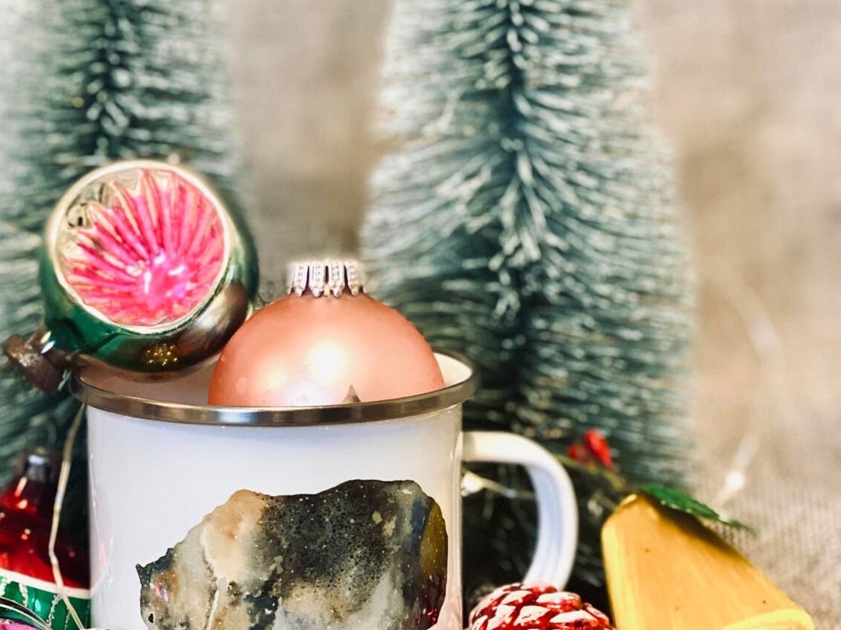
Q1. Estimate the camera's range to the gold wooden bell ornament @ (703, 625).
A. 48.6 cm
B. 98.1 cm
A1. A

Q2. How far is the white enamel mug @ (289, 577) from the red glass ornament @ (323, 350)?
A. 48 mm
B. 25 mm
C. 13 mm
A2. A

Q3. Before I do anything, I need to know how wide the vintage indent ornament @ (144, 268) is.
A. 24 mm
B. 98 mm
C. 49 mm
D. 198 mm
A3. C

